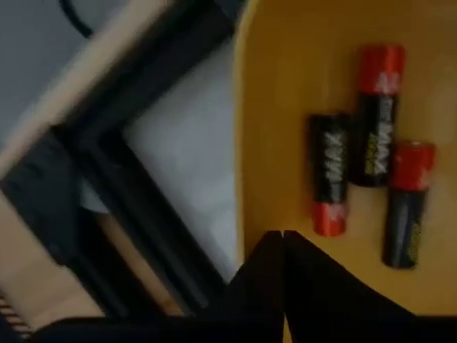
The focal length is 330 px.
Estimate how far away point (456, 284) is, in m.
0.133
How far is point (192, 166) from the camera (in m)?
0.161
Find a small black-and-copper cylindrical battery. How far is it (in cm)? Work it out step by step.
Location: (327, 140)
Edges: (328, 115), (328, 236)
Apparent span = 236 - 115 = 121 px
Physical span ≈ 4.7 cm
Distance = focal length · physical span / apparent span = 330 · 4.7 / 121 = 12.8 cm
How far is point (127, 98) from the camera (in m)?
0.144
